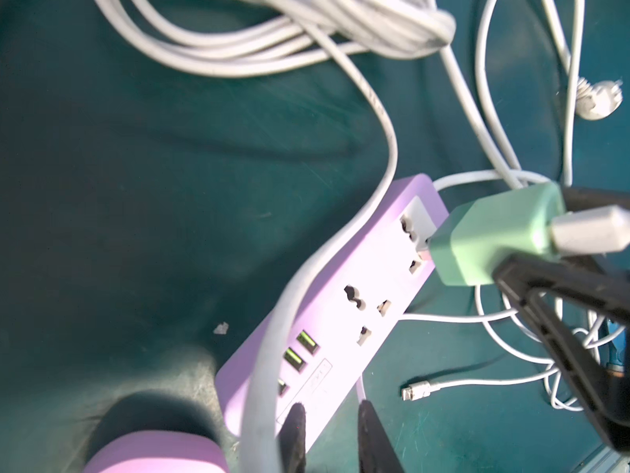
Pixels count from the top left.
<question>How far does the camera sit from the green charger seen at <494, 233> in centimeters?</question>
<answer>about 10.1 centimeters</answer>
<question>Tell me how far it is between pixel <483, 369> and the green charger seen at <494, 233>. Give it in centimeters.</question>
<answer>about 18.7 centimeters</answer>
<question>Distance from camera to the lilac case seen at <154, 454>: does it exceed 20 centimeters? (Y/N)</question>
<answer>N</answer>
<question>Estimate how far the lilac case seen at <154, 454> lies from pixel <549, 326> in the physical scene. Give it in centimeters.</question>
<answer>about 16.6 centimeters</answer>
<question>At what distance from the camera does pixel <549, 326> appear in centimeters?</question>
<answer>about 9.5 centimeters</answer>
